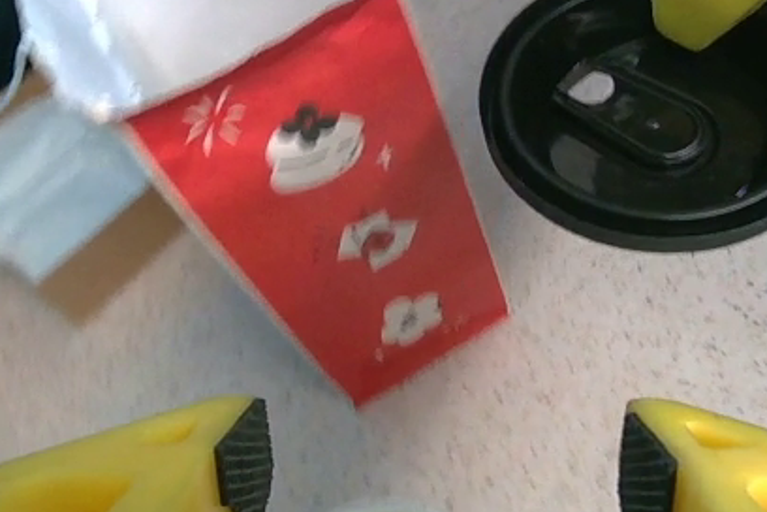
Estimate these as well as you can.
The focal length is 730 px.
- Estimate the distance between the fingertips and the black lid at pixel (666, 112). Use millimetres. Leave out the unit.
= 131
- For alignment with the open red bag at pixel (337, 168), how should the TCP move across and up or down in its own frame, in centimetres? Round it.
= 4 left and 6 down
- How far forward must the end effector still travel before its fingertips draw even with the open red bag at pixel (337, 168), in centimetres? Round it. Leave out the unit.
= 20
